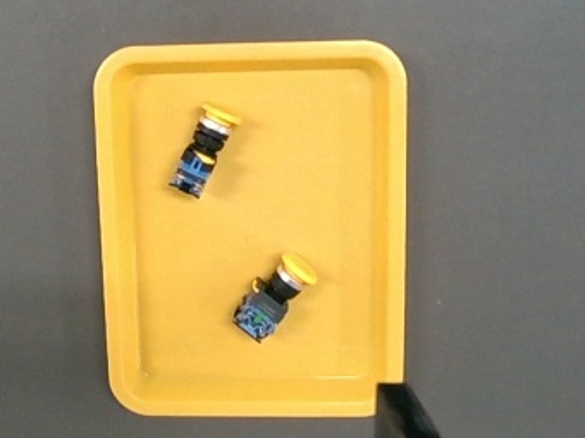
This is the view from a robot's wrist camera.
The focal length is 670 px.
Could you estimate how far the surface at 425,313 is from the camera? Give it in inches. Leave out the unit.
25.1
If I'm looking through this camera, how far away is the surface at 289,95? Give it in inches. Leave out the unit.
23.2
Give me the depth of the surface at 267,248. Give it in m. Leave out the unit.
0.615
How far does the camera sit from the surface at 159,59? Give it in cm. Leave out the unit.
55.0
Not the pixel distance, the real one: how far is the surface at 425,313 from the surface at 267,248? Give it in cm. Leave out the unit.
15.8
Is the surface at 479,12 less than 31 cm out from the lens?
no
